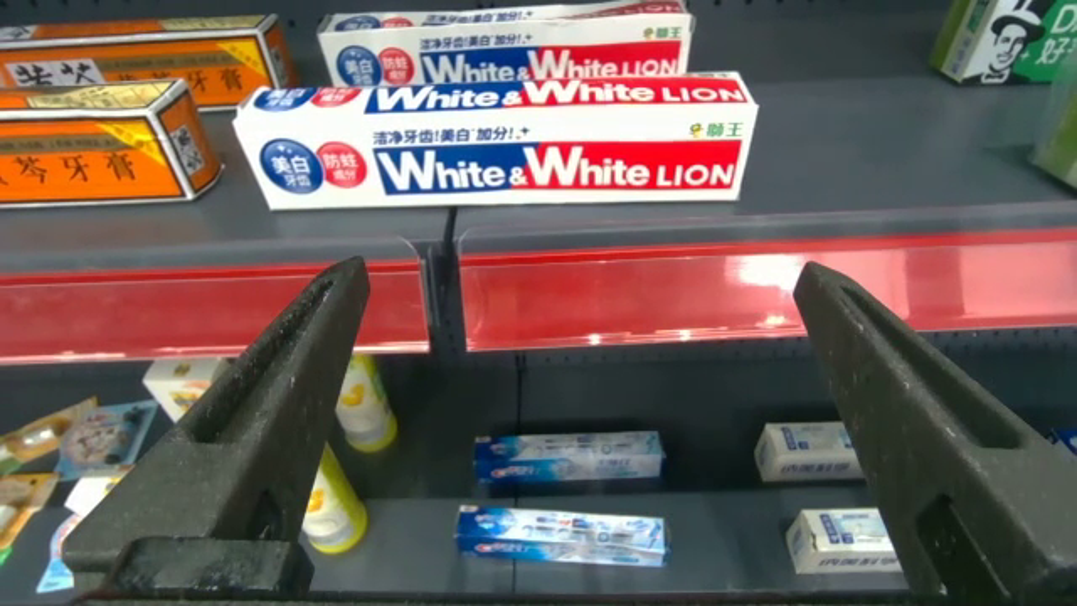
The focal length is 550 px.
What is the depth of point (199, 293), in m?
0.225
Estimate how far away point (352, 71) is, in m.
0.318
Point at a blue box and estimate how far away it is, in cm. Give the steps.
Pixel: (502, 532)
Endpoints: (456, 530), (666, 544)
Size in pixels = √((666 - 456)² + (544 - 530)²) = 210 px
Physical size ≈ 20.3 cm
Distance from the camera = focal length · physical size / size in pixels = 550 · 20.3 / 210 = 53.2 cm
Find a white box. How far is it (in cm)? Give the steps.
Pixel: (626, 36)
Endpoints: (322, 49), (690, 36)
Size in pixels = √((690 - 322)² + (49 - 36)²) = 368 px
Physical size ≈ 20.7 cm
Distance from the camera = focal length · physical size / size in pixels = 550 · 20.7 / 368 = 30.9 cm
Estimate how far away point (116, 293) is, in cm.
22.4
